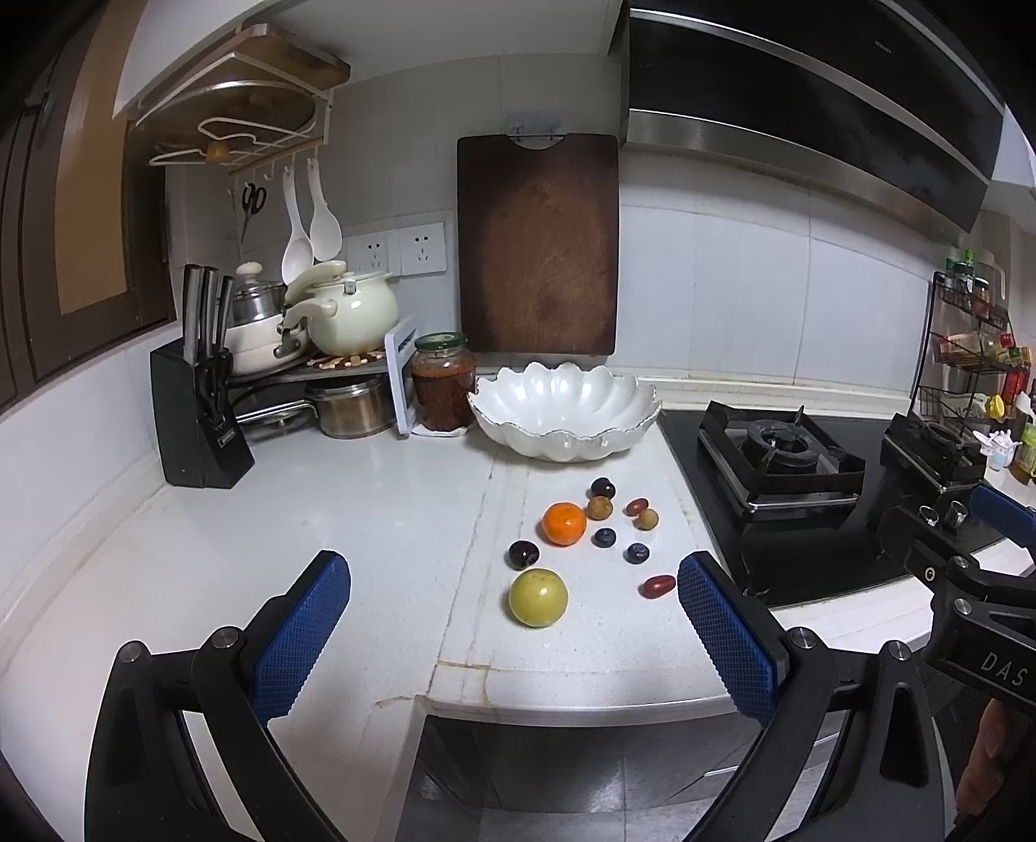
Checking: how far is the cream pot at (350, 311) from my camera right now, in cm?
55.3 cm

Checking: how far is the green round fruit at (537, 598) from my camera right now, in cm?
29.1 cm

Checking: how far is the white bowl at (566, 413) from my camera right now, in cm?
66.8 cm

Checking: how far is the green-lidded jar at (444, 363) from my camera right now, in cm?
58.5 cm

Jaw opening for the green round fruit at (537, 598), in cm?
4.7 cm

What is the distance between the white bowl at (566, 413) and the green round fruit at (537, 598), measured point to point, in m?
0.418 m

